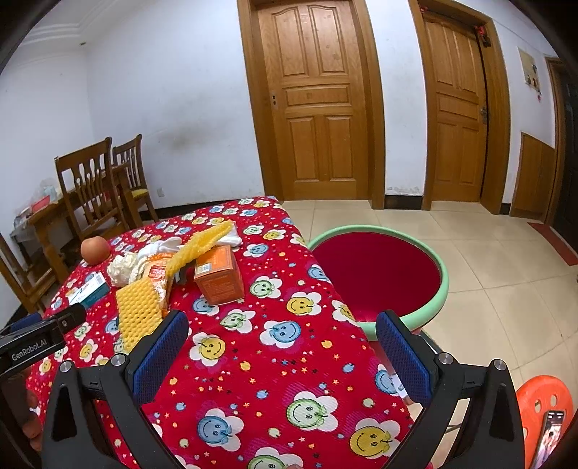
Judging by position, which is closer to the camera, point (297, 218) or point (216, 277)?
point (216, 277)

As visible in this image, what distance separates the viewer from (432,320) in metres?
0.752

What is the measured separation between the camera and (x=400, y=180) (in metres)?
1.535

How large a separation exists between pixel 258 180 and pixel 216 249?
5.345 feet

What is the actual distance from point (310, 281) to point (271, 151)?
1696mm

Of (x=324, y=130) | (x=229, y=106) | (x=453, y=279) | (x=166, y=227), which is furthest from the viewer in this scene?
(x=324, y=130)

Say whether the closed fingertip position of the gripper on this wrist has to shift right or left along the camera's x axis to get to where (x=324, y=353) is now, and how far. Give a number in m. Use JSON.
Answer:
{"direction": "right", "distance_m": 0.033}

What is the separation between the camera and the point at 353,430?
11.3 cm

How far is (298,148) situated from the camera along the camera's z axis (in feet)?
5.789

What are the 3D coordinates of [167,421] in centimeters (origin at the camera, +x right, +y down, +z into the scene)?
(-9.8, 14.7, 12.5)

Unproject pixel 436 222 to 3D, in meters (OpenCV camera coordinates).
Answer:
(1.166, -0.185, 1.409)

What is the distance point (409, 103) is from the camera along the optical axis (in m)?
1.183

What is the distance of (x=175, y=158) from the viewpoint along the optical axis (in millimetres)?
1755

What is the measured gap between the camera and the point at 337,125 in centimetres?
158.8

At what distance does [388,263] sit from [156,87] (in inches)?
86.99

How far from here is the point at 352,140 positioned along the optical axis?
1.632 metres

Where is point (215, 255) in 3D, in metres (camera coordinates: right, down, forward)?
(-0.077, 0.010, 0.241)

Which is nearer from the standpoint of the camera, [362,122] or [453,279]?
[453,279]

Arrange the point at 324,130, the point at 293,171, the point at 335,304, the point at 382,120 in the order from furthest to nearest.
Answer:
1. the point at 293,171
2. the point at 324,130
3. the point at 382,120
4. the point at 335,304

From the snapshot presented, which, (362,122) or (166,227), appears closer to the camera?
(166,227)

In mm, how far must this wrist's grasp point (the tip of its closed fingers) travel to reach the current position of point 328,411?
92

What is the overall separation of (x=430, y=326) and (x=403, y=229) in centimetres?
81.8

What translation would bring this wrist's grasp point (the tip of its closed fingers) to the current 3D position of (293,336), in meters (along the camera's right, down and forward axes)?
(0.008, 0.047, 0.067)

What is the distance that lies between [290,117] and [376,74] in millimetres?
793

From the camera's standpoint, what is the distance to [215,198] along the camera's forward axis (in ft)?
6.334

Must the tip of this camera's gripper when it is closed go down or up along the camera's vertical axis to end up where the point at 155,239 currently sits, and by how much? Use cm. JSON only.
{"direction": "up", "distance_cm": 5.3}

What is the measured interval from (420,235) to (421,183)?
0.511 m
